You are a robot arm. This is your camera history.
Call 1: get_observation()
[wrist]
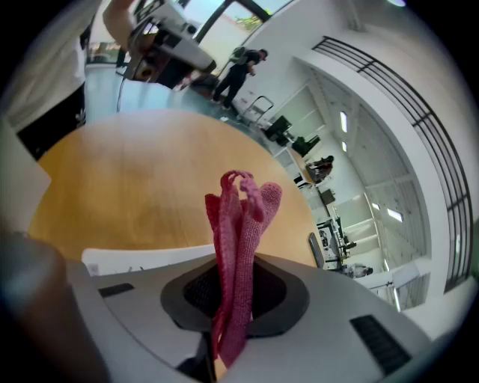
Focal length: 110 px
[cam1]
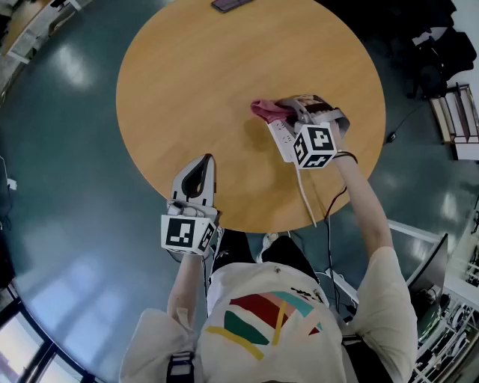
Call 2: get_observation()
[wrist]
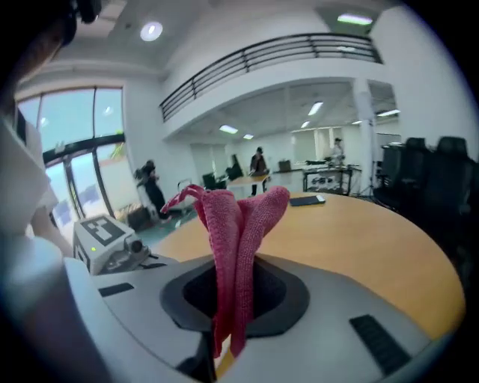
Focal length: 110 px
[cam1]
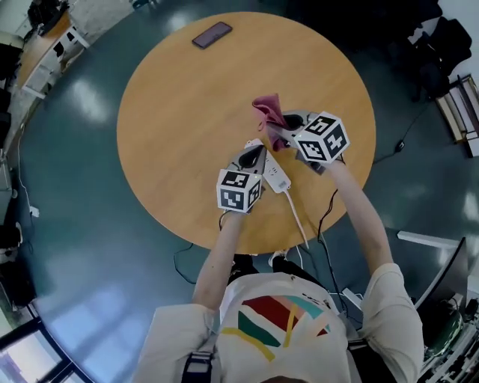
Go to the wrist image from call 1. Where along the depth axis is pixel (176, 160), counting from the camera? 21.7 cm
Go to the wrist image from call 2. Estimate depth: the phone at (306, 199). 50.3 cm
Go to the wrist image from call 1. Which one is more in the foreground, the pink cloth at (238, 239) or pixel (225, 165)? the pink cloth at (238, 239)
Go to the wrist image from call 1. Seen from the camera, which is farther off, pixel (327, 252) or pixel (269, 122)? pixel (269, 122)
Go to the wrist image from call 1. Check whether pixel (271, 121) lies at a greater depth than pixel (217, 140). yes
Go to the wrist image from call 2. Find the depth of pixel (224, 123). 343.4 cm
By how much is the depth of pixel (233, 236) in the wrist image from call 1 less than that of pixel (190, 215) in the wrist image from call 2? 271.8 cm
